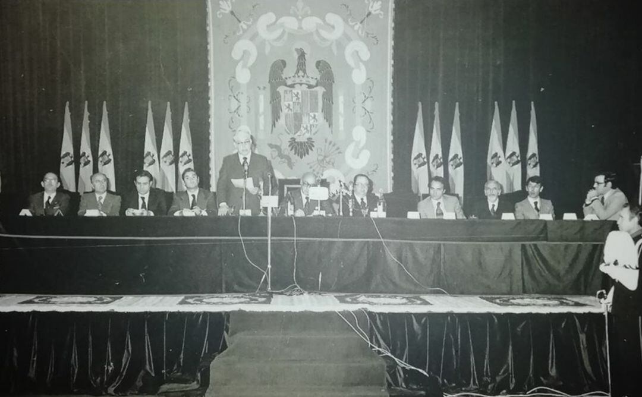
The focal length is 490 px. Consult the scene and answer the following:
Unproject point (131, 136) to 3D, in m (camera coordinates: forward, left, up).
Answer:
(6.87, 2.67, 0.87)

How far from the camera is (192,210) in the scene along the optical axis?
4812 millimetres

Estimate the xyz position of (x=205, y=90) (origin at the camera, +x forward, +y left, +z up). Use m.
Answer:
(6.75, 1.60, 1.50)

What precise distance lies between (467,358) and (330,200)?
211 cm

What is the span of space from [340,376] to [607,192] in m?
4.01

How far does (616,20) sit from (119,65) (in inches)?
276

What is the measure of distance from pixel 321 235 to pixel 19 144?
517 centimetres

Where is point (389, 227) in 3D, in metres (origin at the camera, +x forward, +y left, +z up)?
(4.08, -0.57, -0.24)

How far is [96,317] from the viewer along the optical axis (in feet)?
12.3

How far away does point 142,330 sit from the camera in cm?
378

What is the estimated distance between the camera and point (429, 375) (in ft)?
12.8

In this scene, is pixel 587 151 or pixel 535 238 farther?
pixel 587 151

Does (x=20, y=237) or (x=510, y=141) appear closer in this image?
(x=20, y=237)

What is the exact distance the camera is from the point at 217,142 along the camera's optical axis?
6.73m

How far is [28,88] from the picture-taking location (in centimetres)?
679

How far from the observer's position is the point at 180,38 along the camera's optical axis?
675 cm

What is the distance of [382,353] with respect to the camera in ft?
12.7

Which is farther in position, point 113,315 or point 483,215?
point 483,215

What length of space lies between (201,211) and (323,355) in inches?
79.9

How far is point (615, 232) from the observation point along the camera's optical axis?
3.65 metres

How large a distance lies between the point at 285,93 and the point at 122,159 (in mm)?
2476
